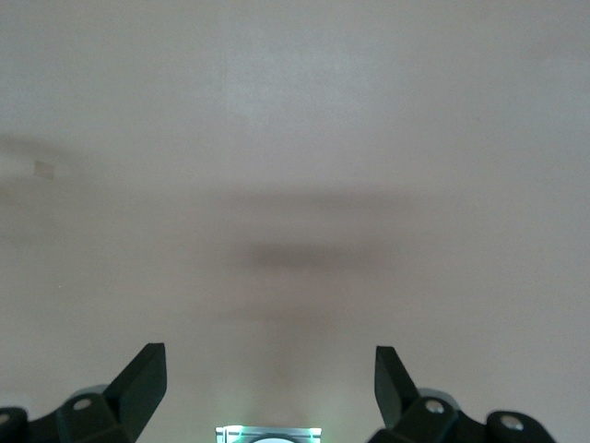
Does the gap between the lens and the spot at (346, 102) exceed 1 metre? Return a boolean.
False
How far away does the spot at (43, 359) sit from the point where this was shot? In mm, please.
Maybe 624 millimetres.
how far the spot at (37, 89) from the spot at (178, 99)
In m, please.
They're about 0.21 metres apart.
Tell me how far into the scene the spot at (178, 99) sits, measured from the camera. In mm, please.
Roughly 514 millimetres from the viewpoint.
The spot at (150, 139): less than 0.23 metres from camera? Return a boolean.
False
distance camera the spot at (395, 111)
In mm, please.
Somewhere near 518 millimetres.
